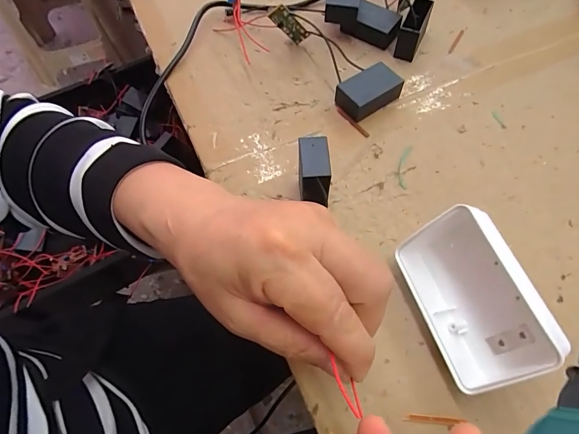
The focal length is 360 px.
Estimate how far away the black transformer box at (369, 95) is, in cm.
28.9
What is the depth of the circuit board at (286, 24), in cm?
30.7
